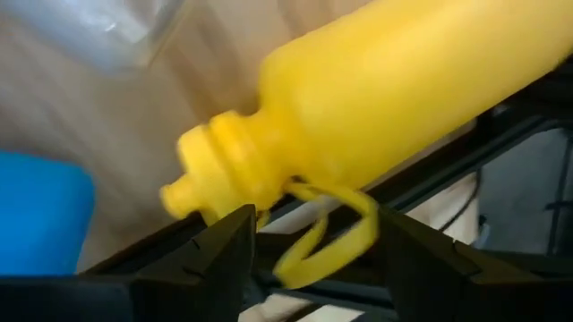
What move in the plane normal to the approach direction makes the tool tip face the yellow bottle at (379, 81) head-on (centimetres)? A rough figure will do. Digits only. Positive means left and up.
(-2, 5)
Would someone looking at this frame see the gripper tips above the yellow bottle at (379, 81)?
no
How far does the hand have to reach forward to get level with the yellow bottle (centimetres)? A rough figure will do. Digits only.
2
